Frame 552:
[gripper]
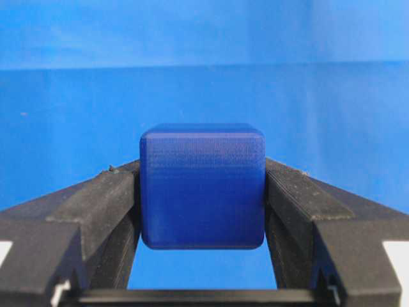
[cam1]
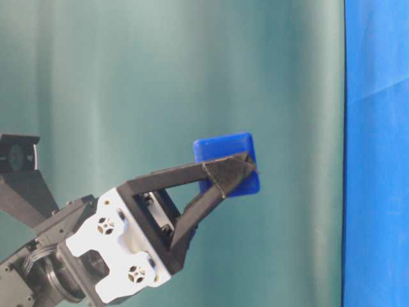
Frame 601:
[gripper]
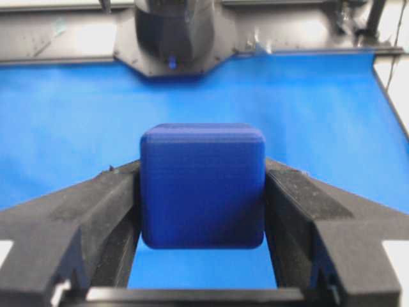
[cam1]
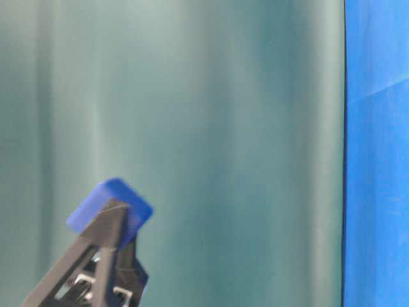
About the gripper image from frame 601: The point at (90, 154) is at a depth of 20.5 inches.
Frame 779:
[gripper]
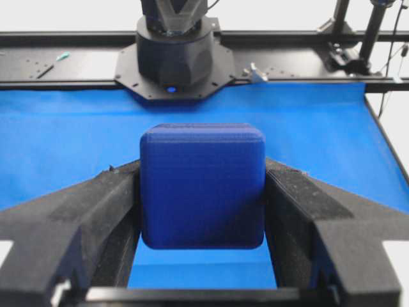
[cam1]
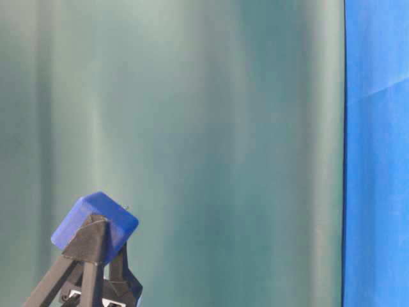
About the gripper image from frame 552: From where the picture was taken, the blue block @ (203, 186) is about 5.4 inches away.
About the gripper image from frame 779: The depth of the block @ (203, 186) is 6.0 inches.
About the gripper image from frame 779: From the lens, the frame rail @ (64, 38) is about 29.9 inches away.
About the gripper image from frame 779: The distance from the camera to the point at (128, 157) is 21.7 inches.
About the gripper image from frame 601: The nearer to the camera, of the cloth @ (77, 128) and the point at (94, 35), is the cloth @ (77, 128).
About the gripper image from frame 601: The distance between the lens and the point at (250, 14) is 29.3 inches.
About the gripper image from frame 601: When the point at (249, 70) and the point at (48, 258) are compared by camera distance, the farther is the point at (249, 70).
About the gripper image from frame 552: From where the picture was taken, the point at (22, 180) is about 13.6 inches away.
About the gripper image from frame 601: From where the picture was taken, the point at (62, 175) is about 19.6 inches away.
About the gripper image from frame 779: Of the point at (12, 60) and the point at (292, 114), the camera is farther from the point at (12, 60).
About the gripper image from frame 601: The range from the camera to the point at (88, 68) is 24.7 inches.
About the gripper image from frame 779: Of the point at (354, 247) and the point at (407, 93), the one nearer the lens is the point at (354, 247).
